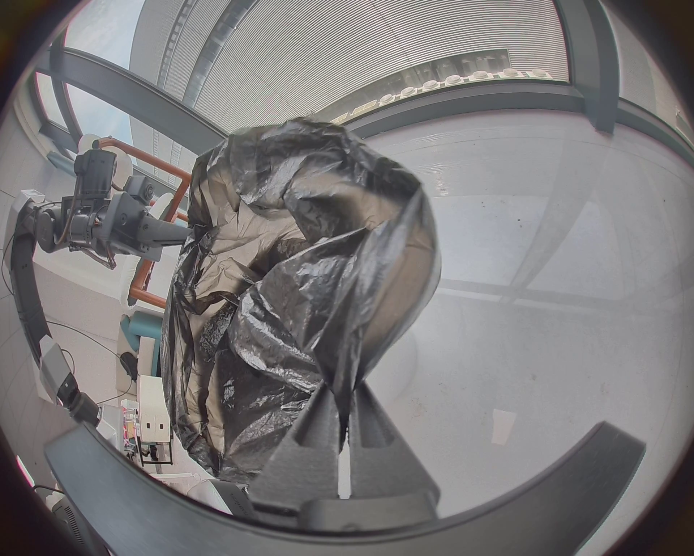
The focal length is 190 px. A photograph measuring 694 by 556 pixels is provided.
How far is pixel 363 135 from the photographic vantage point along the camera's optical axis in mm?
579

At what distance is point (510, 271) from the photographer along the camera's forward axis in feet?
0.783

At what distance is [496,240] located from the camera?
264 millimetres

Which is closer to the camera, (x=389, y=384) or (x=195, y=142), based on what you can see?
(x=389, y=384)

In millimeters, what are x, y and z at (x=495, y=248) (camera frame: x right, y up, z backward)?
(251, 52, -263)

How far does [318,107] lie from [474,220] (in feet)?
2.278

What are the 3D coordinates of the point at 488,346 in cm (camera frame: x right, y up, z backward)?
(21.3, -10.1, -23.0)

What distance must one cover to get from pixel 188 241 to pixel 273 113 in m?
0.807

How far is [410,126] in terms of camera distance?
1.553ft

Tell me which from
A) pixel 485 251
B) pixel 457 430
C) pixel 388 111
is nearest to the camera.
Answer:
pixel 457 430

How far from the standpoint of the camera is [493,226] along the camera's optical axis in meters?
0.272

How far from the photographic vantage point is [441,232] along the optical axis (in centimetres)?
33.0

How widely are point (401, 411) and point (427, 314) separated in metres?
0.173

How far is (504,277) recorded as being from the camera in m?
0.244

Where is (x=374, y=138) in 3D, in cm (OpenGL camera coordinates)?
(9.6, 48.5, -55.6)

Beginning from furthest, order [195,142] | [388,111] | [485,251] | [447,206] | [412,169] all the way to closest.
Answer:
[195,142]
[388,111]
[412,169]
[447,206]
[485,251]

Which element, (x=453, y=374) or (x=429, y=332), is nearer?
(x=453, y=374)

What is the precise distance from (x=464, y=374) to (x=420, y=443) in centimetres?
13.8

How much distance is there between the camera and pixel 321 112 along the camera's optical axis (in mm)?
581

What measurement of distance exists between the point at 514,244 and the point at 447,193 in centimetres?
17.1

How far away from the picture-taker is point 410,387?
0.913 ft

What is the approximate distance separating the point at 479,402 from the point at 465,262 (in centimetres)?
22.5

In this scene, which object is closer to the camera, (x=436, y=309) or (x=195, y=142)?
(x=436, y=309)
